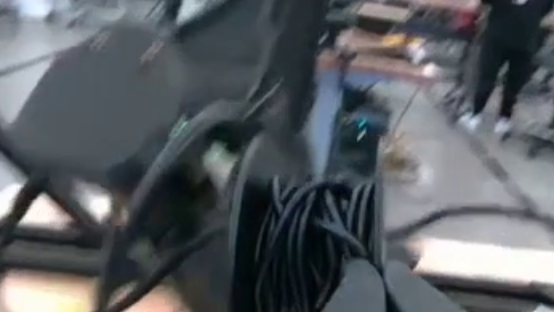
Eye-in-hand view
> Please report the distance between the lens and the spot at [549, 63].
(A) 22 feet
(B) 12 feet
(C) 39 feet
B
> For this image, determine the depth of the spot at [420, 148].
(A) 12 feet
(B) 7 feet
A
> For the spot at [482, 202] and the spot at [314, 276], which is farther from the camera?
(A) the spot at [482, 202]
(B) the spot at [314, 276]
A
